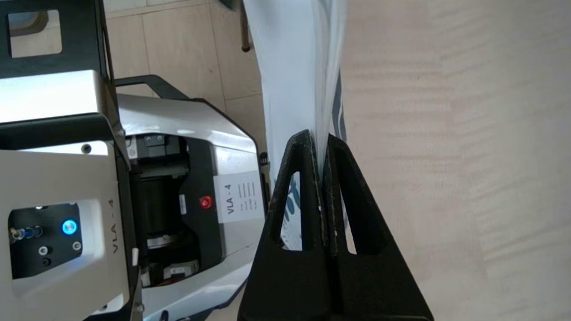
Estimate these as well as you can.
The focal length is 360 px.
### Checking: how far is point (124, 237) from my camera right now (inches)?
Looking through the camera, point (124, 237) is about 17.2 inches away.

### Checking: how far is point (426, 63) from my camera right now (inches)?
Looking through the camera, point (426, 63) is about 10.5 inches away.

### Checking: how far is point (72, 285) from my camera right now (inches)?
Looking through the camera, point (72, 285) is about 13.0 inches away.

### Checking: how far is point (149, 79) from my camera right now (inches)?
Looking through the camera, point (149, 79) is about 33.0 inches away.

